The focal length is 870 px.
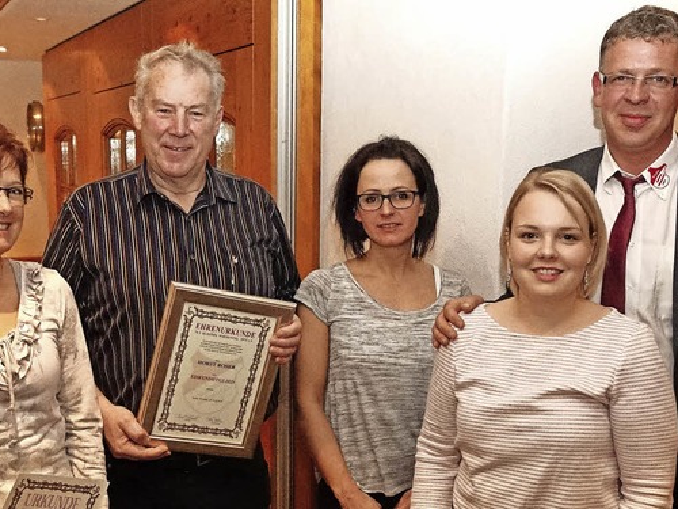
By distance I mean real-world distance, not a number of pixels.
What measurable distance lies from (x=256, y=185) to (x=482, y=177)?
542mm

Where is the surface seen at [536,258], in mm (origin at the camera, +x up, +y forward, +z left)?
(-7, 1504, -339)

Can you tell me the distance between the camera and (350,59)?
2.55 m

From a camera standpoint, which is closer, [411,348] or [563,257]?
[563,257]

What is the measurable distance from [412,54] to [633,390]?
1.18 m

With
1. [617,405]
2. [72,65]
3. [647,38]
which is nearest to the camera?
[617,405]

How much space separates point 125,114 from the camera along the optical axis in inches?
178

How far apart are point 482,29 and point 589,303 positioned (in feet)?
2.62

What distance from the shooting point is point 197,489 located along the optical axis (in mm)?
1879

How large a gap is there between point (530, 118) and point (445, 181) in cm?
28

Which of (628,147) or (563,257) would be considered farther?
(628,147)

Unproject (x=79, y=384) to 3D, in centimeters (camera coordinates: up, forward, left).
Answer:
(-25, 162, 49)

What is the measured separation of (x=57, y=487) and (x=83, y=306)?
46cm

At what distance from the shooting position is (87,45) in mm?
5246

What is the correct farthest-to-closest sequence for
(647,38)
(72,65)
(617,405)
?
(72,65), (647,38), (617,405)

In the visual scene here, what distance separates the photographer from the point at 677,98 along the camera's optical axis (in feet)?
5.97

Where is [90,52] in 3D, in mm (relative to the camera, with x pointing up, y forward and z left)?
(1219, 5174, 1501)

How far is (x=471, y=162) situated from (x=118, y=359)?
0.96 meters

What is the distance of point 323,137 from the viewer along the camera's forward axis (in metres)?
2.70

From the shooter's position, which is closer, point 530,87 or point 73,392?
point 73,392

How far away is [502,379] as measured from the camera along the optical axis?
151 cm

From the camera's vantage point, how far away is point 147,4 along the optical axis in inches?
165

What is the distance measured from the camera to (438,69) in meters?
2.21
